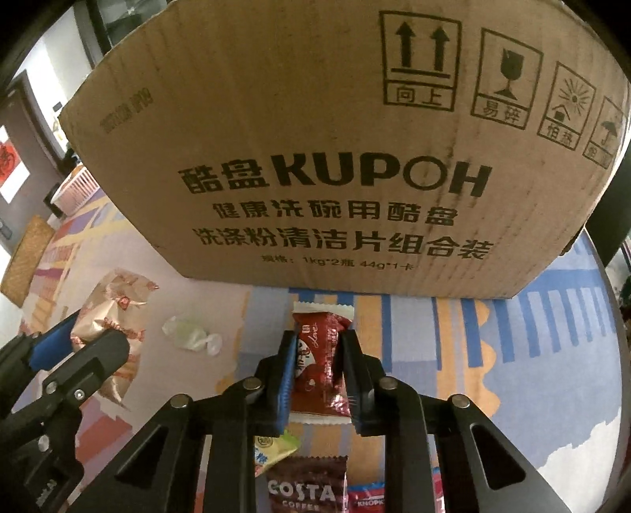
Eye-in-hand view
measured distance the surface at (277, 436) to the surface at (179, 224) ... 0.100 m
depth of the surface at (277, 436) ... 0.064 m
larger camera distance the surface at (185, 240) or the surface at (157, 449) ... the surface at (185, 240)
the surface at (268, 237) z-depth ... 0.102 m
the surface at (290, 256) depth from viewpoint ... 0.113 m
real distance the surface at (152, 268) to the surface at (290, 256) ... 0.156 m
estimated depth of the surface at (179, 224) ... 0.102 m
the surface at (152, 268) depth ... 0.184 m
